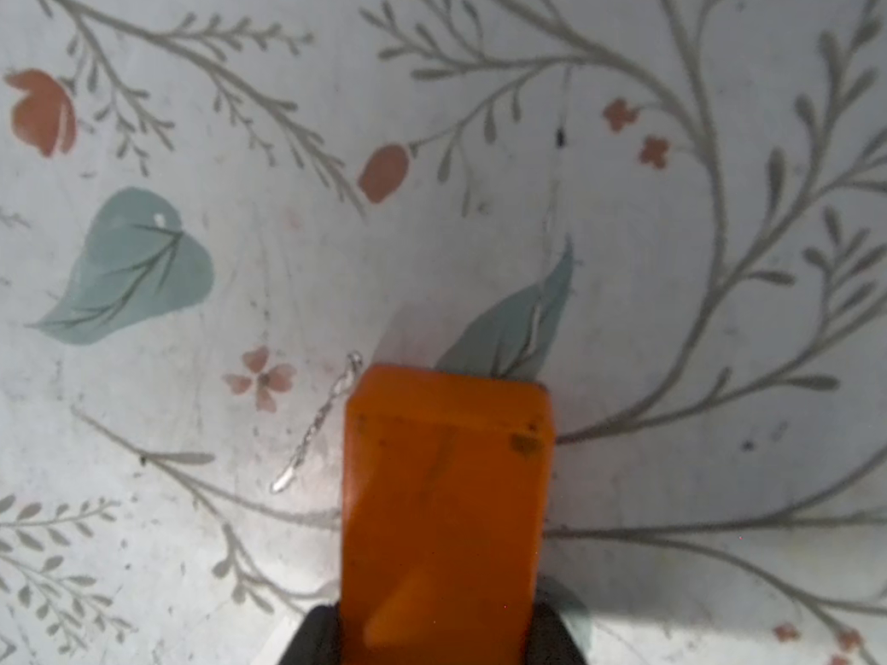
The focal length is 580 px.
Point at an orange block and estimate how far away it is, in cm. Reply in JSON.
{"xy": [449, 440], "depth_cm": 7.8}
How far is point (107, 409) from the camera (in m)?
0.100
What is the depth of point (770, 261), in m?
0.080
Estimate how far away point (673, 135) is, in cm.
7.7
